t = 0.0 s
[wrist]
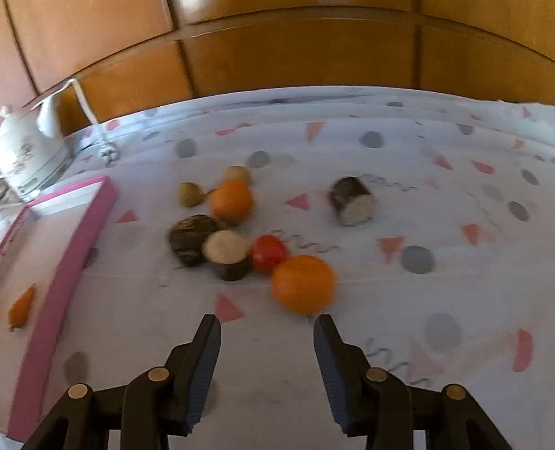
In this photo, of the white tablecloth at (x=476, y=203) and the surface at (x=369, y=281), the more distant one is the white tablecloth at (x=476, y=203).
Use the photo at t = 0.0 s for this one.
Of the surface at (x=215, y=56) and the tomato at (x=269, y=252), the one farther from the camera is the surface at (x=215, y=56).
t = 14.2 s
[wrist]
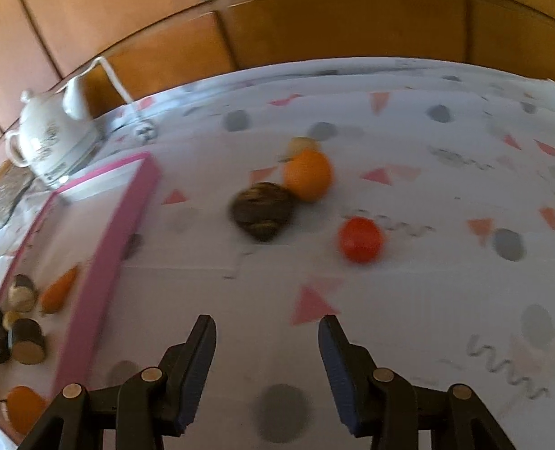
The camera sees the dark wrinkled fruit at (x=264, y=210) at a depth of 18.3 cm.
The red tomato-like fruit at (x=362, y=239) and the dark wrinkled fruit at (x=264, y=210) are 6.6 cm apart.
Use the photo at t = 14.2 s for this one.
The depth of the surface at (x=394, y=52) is 34.2 cm.
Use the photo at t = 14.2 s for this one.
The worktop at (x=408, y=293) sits 14.6 cm from the camera.
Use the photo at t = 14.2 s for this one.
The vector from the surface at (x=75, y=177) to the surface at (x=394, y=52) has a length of 52.8 cm.
